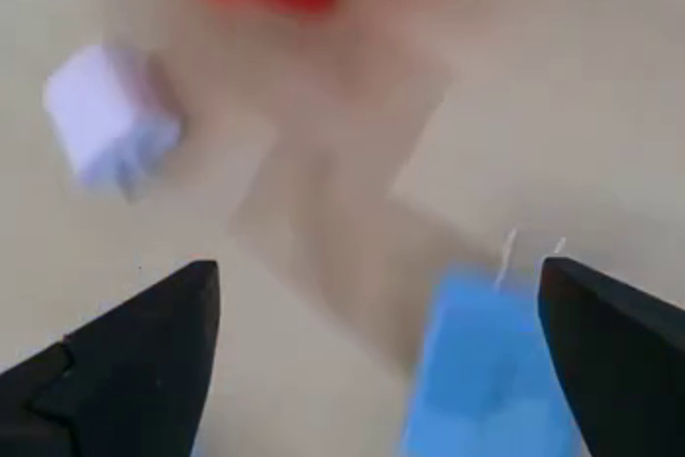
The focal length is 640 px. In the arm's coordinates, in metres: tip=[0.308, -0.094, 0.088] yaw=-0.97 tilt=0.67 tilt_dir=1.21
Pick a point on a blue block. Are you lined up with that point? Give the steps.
Blue block: at (491, 389)
Going straight down, the gripper lands at: (480, 288)
Gap right in the image ≈ 0.003 m
Gap up in the image ≈ -0.026 m
Image right, in the arm's axes = (cos(yaw), sin(yaw)) = (cos(-0.97), sin(-0.97)) = (0.565, -0.825)
Image up, in the arm's axes = (-sin(yaw), cos(yaw)) = (0.825, 0.565)
Move = gap right * image right + gap up * image up = 0.003 * (0.565, -0.825) + (-0.026) * (0.825, 0.565) = (-0.020, -0.017) m
New position = tip + move = (0.308, -0.094) + (-0.020, -0.017) = (0.288, -0.111) m
Distance to move = sqrt((-0.020)^2 + (-0.017)^2) = 0.026 m
Lined up (within 0.02 m)? 0.026 >= 0.02, so no
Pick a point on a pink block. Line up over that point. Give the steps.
Pink block: at (110, 114)
Going straight down, the gripper lands at: (480, 288)
Gap right in the image ≈ -0.134 m
Gap up in the image ≈ 0.065 m
Image right, in the arm's axes = (cos(yaw), sin(yaw)) = (cos(-0.97), sin(-0.97)) = (0.565, -0.825)
Image up, in the arm's axes = (-sin(yaw), cos(yaw)) = (0.825, 0.565)
Move = gap right * image right + gap up * image up = -0.134 * (0.565, -0.825) + 0.065 * (0.825, 0.565) = (-0.022, 0.147) m
New position = tip + move = (0.308, -0.094) + (-0.022, 0.147) = (0.286, 0.053) m
Distance to move = sqrt((-0.022)^2 + 0.147^2) = 0.149 m
Already lined up (within 0.02 m)? 0.149 >= 0.02, so no
